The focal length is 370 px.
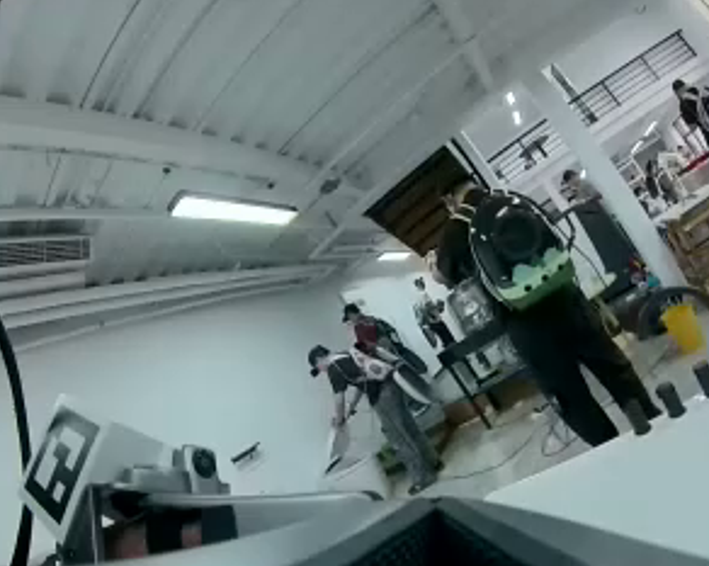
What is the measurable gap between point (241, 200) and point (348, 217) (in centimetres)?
160.1

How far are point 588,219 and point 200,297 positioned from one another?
12.327 feet

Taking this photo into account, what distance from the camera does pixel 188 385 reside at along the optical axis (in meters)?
2.94

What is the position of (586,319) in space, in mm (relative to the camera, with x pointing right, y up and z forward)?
(926, -135, 1282)

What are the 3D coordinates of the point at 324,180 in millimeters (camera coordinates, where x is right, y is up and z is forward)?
(-266, 858, 3121)

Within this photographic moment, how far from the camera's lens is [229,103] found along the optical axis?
2.12 meters

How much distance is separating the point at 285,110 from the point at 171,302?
1.88 meters

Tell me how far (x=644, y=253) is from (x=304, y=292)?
3.72 metres

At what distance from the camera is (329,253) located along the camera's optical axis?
4485 millimetres

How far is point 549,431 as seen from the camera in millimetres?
2130

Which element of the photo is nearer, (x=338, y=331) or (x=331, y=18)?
(x=331, y=18)

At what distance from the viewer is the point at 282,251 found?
415.2 cm

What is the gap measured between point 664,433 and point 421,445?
238.4 centimetres

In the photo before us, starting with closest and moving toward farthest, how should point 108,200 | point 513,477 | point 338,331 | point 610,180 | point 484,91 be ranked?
point 513,477 → point 108,200 → point 610,180 → point 484,91 → point 338,331

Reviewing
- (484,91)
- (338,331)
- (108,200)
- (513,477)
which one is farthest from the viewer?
(338,331)

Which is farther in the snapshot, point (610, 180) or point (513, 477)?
point (610, 180)

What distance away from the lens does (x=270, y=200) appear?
3.15m

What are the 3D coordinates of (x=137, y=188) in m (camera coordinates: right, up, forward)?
(-1.400, 0.613, 2.272)

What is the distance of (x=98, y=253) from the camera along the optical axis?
8.371 ft

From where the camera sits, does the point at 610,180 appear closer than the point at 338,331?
Yes

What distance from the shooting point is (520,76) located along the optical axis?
2.91 metres

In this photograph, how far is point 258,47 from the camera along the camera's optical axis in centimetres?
187.2

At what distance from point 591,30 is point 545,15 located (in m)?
0.46
